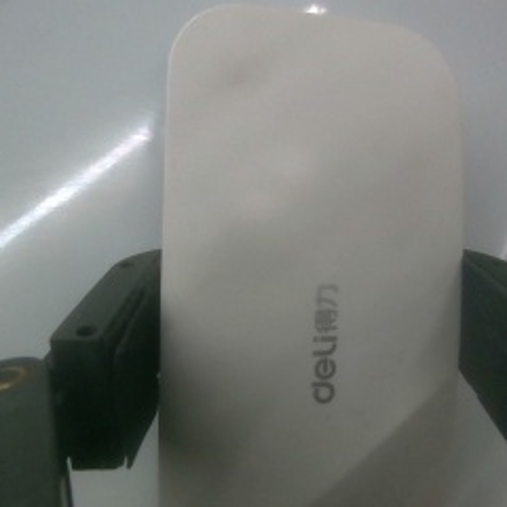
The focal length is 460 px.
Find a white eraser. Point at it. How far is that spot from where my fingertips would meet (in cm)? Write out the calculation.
Where the fingertips would meet: pixel (303, 284), depth ≈ 11.4 cm
White eraser: pixel (311, 248), depth ≈ 9.0 cm
Forward = object depth - fingertip depth = 9.0 - 11.4 = -2.4 cm
Right of the fingertips ≈ 0.0 cm
Down from the fingertips ≈ -0.9 cm
Total distance = √(forward² + right² + down²) = √((-2.4)² + 0.0² + (-0.9)²) = 2.6 cm
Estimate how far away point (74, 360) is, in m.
0.07
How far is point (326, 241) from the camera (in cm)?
9.1
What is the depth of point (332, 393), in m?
0.09
